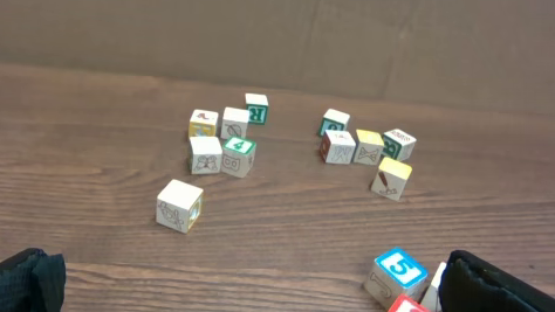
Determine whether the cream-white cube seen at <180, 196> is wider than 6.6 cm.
no
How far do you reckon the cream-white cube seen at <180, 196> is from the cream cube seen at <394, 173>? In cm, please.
22.6 cm
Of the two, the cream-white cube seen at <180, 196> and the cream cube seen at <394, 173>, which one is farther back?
the cream cube
